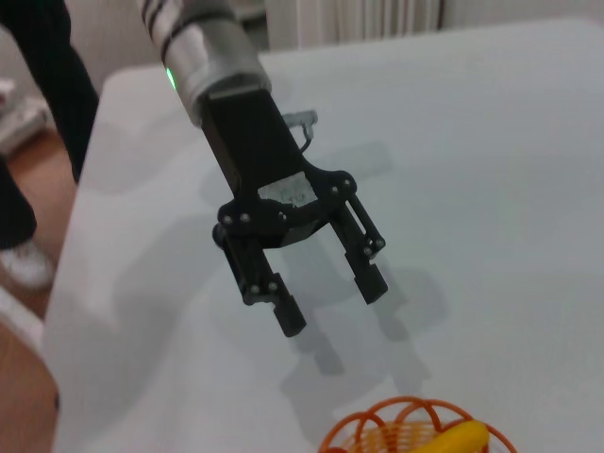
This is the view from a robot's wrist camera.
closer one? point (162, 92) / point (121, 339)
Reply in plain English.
Looks like point (121, 339).
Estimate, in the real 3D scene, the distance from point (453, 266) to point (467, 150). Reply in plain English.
roughly 13.7cm
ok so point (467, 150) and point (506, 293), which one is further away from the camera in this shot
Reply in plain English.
Point (467, 150), I'd say.
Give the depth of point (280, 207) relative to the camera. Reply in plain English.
It's 30.9cm away.
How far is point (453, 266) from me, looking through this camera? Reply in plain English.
Close to 42.3cm.
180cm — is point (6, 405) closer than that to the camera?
Yes
